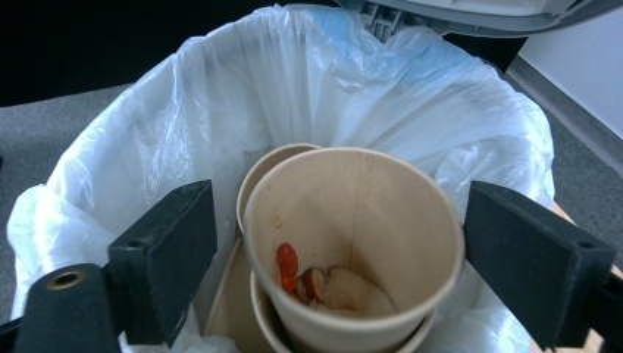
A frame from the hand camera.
1. The white bin liner @ (147, 133) and the surface at (529, 43): which one is nearer to the camera? Tell me briefly.
The white bin liner @ (147, 133), I think.
2. The surface at (381, 74) and the surface at (87, 56): which one is nearer to the camera? Tell me briefly.
The surface at (381, 74), I think.
3. The surface at (557, 97) and the surface at (338, 22): which one is nearer to the camera? Tell me briefly.
The surface at (338, 22), I think.
4. What's the distance from my viewpoint to the surface at (235, 87)? Tell me briefly.
20.9cm.
5. What's the distance from my viewpoint to the surface at (344, 47)? Tell me briefly.
The depth is 19.1cm.
